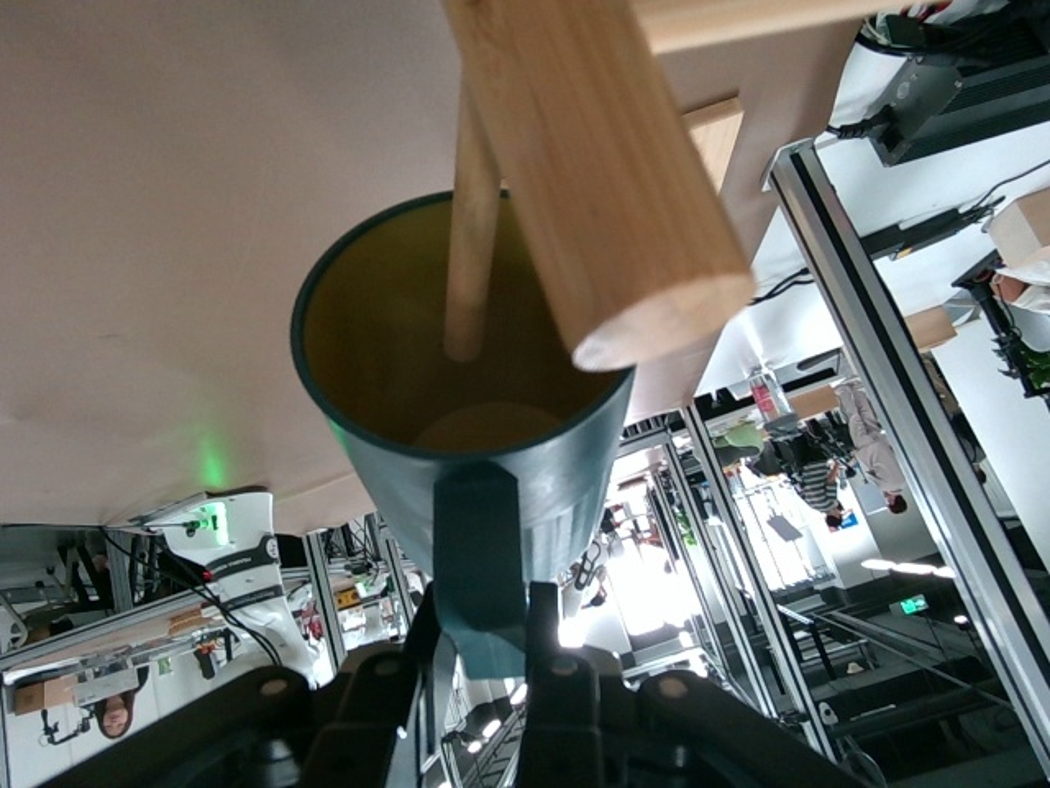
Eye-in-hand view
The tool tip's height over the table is 32.6 cm.
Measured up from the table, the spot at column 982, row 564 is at 42.6 cm.
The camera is 31.3 cm above the table.
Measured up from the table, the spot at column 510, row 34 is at 24.9 cm.
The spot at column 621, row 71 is 26.1 cm above the table.
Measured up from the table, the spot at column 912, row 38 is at 1.6 cm.
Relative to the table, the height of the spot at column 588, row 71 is 25.9 cm.
